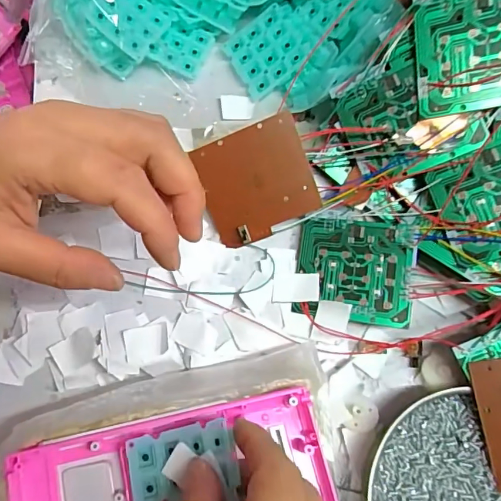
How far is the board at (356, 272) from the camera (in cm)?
28.4
